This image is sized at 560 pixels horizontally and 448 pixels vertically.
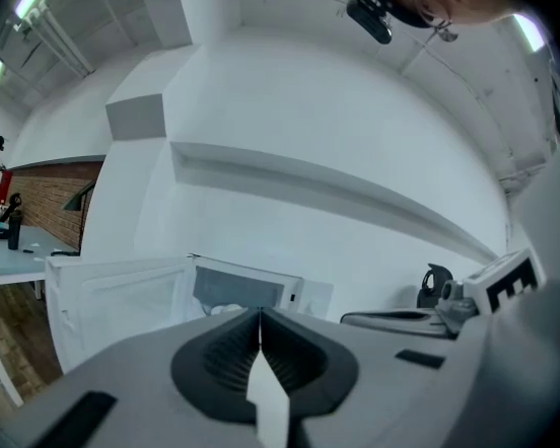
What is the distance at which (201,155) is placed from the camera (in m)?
0.698

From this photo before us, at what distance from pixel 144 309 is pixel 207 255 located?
480mm

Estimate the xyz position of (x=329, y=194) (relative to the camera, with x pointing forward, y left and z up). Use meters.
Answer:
(0.825, -0.270, 0.164)

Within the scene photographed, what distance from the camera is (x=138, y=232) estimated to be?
0.487 meters

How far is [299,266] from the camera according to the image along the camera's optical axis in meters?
0.744

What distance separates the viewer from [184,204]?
69.4 centimetres

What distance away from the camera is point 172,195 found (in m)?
0.685

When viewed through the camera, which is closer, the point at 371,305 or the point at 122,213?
the point at 122,213

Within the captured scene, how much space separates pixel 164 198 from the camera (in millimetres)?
631

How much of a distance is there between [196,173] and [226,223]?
325mm

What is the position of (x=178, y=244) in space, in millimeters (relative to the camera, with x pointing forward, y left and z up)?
(662, 507, -101)

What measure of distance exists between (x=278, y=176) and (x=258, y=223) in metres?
0.270

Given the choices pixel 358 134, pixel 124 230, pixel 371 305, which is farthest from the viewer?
pixel 371 305

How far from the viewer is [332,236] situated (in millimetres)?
793

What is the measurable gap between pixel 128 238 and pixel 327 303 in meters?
0.794

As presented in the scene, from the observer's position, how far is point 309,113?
632 millimetres

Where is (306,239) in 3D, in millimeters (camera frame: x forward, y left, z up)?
(768, -136, -79)

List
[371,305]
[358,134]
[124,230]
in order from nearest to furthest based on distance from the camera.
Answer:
[124,230]
[358,134]
[371,305]

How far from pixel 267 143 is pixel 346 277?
773mm

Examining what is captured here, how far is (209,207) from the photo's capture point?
71.3cm

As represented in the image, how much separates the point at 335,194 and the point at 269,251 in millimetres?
478

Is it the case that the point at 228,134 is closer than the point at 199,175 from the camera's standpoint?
Yes

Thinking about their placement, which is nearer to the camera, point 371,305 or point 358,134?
point 358,134
